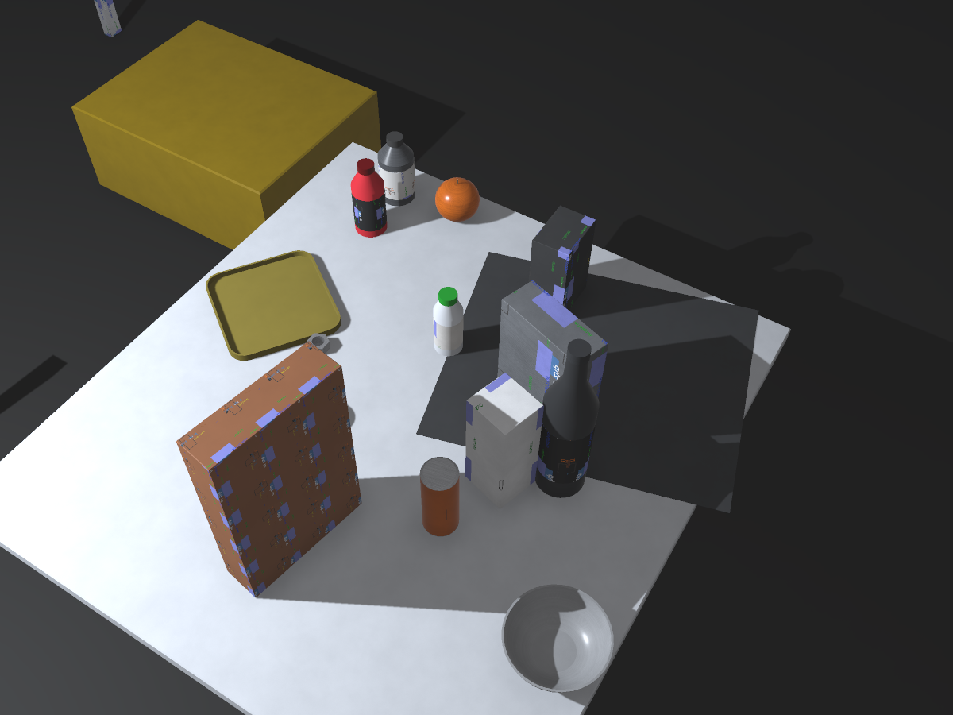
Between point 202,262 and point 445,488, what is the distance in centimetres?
151.5

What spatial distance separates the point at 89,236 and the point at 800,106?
2.151 m

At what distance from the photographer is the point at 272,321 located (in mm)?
1632

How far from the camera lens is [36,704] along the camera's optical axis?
183.4 cm

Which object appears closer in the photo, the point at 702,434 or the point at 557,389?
the point at 557,389

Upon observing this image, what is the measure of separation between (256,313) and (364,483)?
0.389 metres

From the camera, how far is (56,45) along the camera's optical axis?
317.6 cm

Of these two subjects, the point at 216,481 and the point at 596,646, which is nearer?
the point at 216,481

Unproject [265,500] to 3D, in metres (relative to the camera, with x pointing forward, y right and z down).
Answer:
(1.201, -0.261, 0.177)

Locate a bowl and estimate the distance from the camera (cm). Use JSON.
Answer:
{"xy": [557, 638], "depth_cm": 129.0}

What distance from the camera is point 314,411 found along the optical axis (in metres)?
1.177

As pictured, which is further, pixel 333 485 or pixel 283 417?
pixel 333 485

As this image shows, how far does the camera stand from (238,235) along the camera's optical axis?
2.527 m

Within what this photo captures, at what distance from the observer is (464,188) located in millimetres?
1744

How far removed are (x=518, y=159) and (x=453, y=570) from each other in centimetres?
174.6

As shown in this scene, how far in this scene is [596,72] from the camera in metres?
3.132

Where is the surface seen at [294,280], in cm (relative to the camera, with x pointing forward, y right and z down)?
(169.1, -31.8, -13.4)

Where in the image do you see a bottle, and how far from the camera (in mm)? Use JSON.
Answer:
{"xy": [368, 200], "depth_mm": 1697}

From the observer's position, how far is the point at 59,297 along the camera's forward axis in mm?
2482
